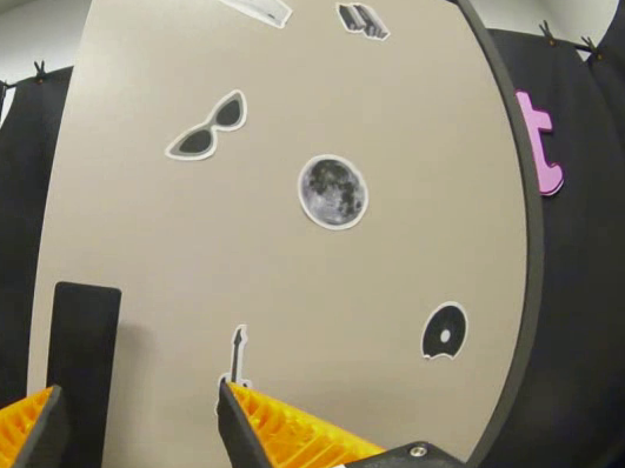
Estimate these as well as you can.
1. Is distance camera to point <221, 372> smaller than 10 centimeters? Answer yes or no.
No.
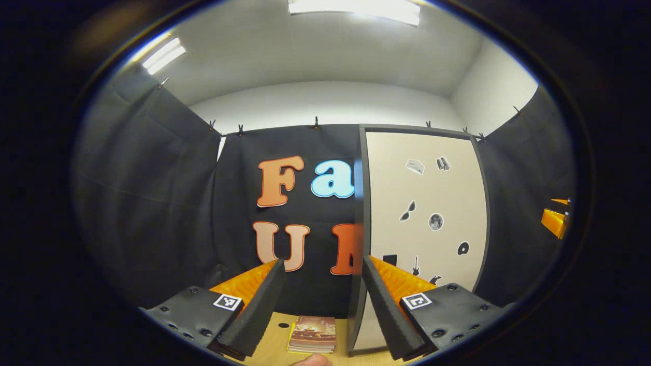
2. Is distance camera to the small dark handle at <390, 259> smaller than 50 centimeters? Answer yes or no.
Yes.
